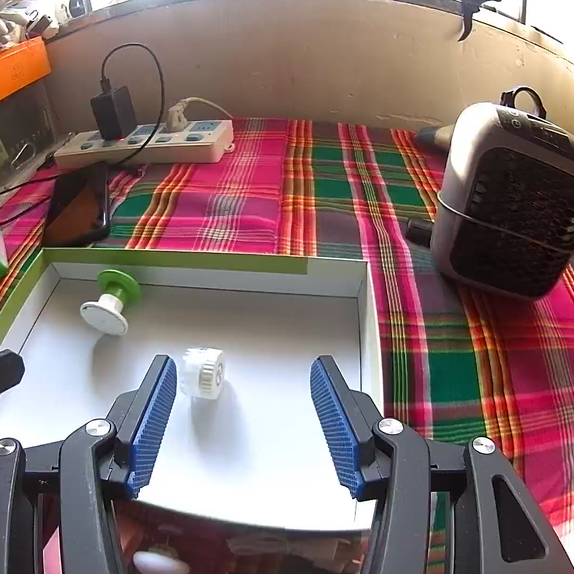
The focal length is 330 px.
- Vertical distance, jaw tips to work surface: 2.1 inches
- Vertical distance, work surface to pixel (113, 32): 6.6 inches
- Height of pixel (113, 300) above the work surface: 1.0 inches
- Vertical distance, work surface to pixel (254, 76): 2.3 inches
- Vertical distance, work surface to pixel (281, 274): 0.9 inches
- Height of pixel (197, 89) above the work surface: 1.7 inches
